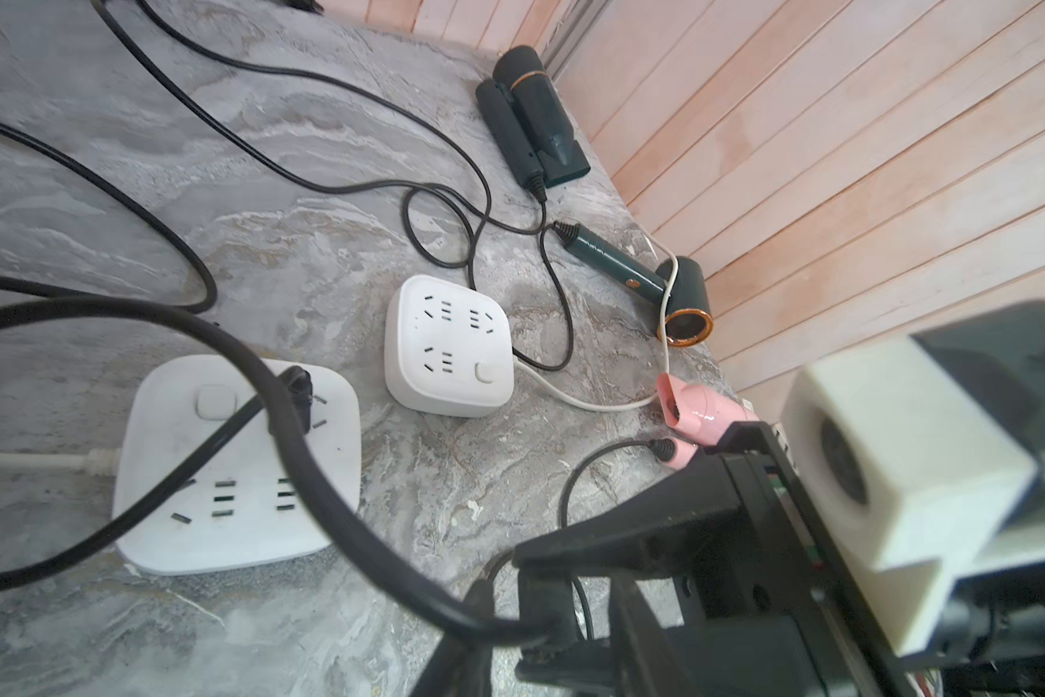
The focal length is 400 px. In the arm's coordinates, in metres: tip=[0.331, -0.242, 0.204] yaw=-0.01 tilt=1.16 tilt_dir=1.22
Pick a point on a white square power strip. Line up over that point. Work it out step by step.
White square power strip: pixel (450, 370)
Going straight down, the gripper lands at: (344, 621)
Gap right in the image ≈ 0.025 m
Gap up in the image ≈ 0.145 m
Image right, in the arm's axes = (cos(yaw), sin(yaw)) = (cos(-0.01), sin(-0.01)) = (1.000, -0.010)
Image up, in the arm's axes = (-sin(yaw), cos(yaw)) = (0.010, 1.000)
Move = gap right * image right + gap up * image up = 0.025 * (1.000, -0.010) + 0.145 * (0.010, 1.000) = (0.026, 0.145) m
New position = tip + move = (0.331, -0.242) + (0.026, 0.145) = (0.357, -0.097) m
Distance to move = sqrt(0.026^2 + 0.145^2) = 0.147 m
Lined up already (within 0.02 m)? 0.147 >= 0.02, so no
